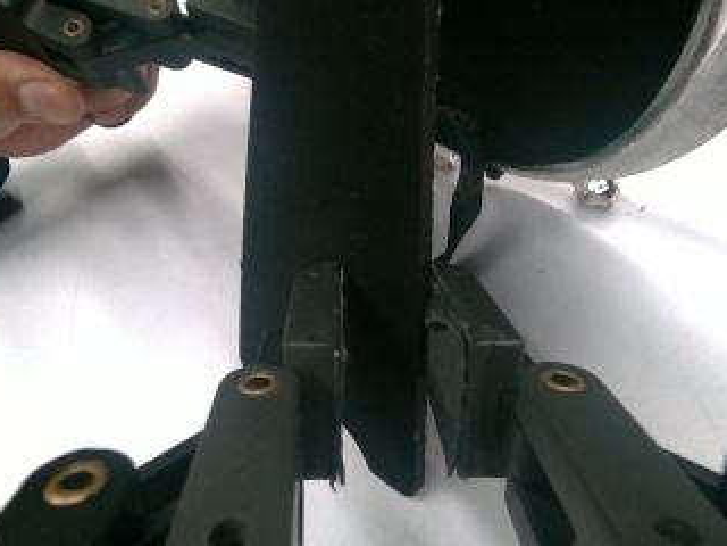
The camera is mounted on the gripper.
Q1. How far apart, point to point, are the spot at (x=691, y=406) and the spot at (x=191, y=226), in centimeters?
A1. 18.7 centimeters.

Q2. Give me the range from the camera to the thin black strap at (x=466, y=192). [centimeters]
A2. 14.8 centimeters.

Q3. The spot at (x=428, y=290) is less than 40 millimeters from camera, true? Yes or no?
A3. No.

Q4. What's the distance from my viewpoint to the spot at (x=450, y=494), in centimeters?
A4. 12.2 centimeters.

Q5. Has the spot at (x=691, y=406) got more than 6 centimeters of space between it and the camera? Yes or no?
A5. Yes.

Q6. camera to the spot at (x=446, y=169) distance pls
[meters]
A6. 0.193 meters.

